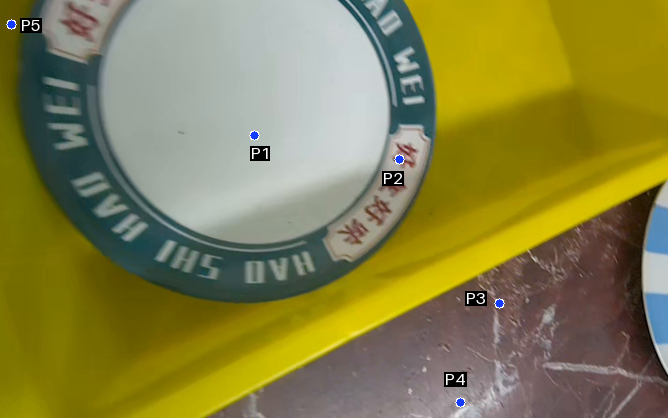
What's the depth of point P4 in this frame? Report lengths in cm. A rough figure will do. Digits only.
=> 29
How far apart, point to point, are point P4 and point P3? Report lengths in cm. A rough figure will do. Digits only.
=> 7
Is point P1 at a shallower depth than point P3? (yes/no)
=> yes
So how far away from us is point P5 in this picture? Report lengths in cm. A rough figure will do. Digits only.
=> 24
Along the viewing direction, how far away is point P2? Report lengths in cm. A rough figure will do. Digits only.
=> 25
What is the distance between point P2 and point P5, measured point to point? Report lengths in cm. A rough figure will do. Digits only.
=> 19
